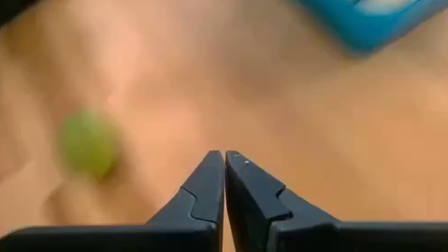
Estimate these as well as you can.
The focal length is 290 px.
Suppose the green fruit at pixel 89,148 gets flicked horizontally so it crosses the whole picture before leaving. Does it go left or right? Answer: Right
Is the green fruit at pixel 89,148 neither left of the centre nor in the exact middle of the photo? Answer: No
